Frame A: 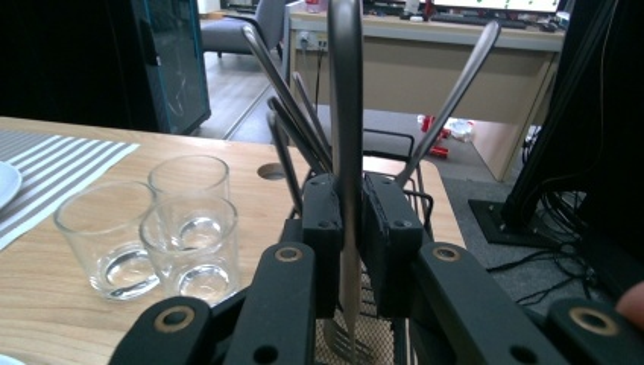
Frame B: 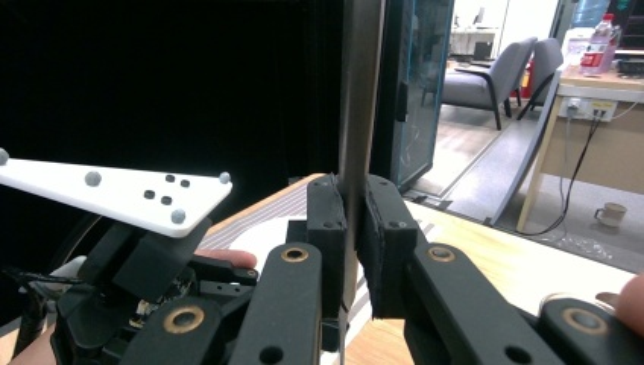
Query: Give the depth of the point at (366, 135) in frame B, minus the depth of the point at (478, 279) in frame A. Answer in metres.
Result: 0.022 m
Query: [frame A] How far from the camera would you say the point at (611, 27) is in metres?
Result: 0.999 m
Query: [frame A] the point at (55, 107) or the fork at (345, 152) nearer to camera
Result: the fork at (345, 152)
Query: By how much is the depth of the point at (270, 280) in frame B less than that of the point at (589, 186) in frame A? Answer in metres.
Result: 1.113 m
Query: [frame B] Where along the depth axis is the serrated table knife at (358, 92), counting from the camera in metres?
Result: 0.079 m
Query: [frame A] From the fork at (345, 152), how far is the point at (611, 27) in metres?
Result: 1.347 m
